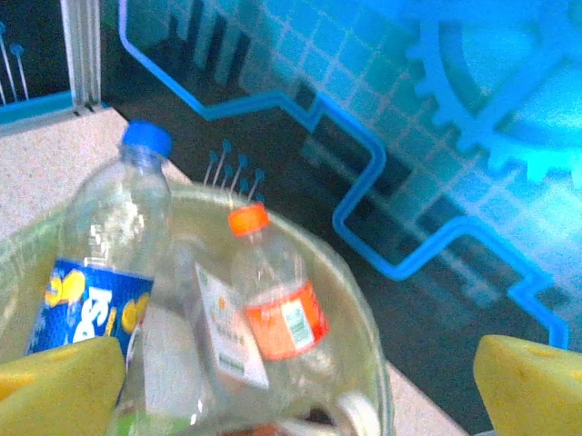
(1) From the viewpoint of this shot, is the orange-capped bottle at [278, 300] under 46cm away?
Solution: Yes.
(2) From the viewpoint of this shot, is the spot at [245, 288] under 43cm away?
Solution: Yes.
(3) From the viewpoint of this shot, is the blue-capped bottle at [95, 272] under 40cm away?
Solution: Yes.
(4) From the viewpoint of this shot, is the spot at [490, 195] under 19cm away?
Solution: No.
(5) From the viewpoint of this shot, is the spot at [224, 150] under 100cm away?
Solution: Yes.
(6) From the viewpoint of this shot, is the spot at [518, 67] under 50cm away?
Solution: Yes.
